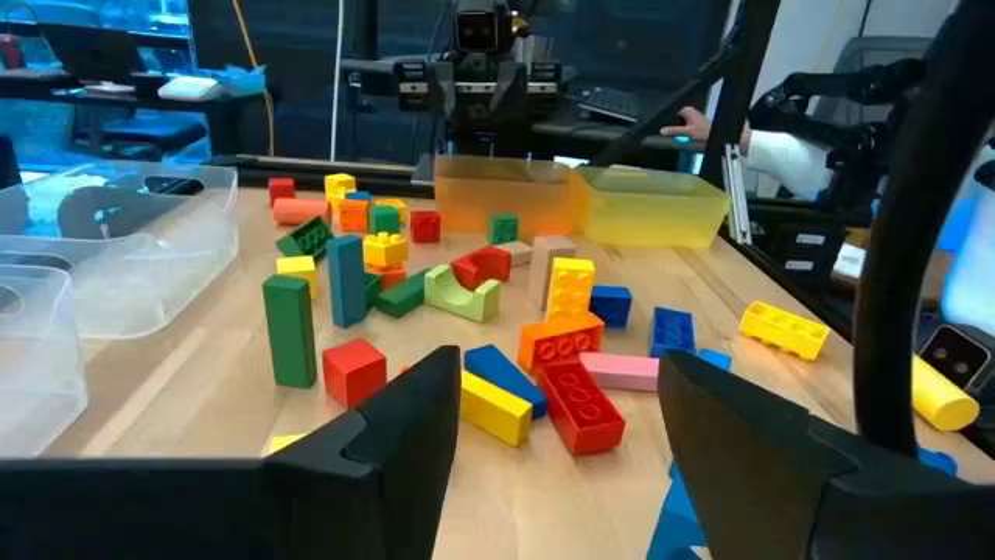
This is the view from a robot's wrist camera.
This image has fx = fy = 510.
Question: How far do I shift left or right to line up with the green block near (285, 288), in centimeters?
Answer: left 14.4 cm

Question: Is the blue block near (485, 363) less than 10 cm from where the fingers end? (yes/no)
Answer: no

Question: How far forward along the tool axis does the green block near (285, 288) sit relative to the gripper's fingertips, in centimeters?
Answer: 19.1 cm

